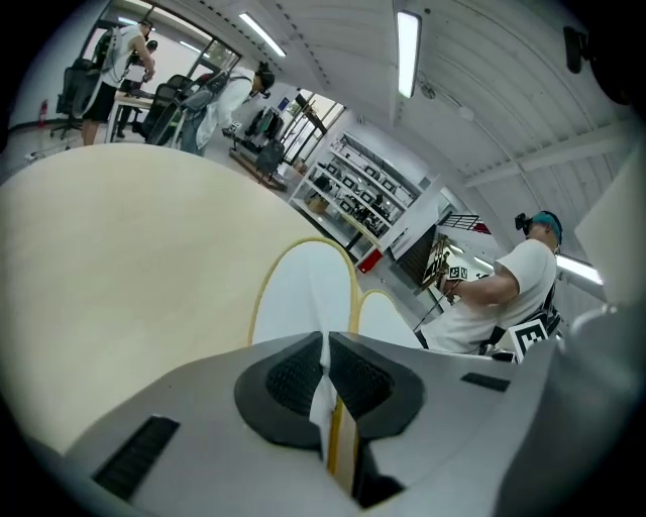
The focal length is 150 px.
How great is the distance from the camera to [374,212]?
2.758 meters

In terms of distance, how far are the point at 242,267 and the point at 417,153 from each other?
12.963ft

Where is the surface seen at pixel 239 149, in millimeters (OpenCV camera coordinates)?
(-2621, -3395, 3840)

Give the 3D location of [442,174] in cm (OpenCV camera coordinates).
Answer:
(249.5, -177.2, 249.6)

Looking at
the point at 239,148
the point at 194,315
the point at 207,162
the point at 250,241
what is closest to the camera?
the point at 194,315

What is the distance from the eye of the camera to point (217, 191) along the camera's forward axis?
38.3 cm

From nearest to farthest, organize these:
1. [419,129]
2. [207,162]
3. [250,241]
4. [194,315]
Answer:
[194,315] → [250,241] → [207,162] → [419,129]

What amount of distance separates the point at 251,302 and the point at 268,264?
10.9cm

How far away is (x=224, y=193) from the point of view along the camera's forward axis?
401mm

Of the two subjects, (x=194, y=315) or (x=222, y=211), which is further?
(x=222, y=211)

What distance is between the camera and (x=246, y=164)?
3415 millimetres

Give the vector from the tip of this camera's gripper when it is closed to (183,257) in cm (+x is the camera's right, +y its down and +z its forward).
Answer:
(-22.8, -5.4, 8.0)

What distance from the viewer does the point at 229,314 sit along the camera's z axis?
184 mm

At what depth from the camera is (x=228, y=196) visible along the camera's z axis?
0.400m

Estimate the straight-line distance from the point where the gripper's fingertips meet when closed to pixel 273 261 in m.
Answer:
0.253

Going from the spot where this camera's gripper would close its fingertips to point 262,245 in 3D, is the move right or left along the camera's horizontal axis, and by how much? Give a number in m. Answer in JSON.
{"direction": "left", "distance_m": 0.151}

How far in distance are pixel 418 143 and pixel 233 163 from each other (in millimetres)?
4330

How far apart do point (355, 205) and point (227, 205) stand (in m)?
3.001

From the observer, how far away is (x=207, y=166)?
444 mm

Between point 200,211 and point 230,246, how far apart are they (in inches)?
4.98

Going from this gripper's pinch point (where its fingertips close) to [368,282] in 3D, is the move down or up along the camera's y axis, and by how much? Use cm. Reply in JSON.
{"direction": "down", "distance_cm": 40.2}

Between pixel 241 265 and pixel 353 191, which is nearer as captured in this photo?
pixel 241 265

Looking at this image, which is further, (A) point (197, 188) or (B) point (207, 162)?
(B) point (207, 162)

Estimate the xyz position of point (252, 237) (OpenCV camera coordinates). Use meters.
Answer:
(-0.167, -0.049, 0.341)

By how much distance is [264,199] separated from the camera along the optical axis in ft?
1.779

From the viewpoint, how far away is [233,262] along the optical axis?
0.254 metres

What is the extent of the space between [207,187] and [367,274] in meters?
3.057
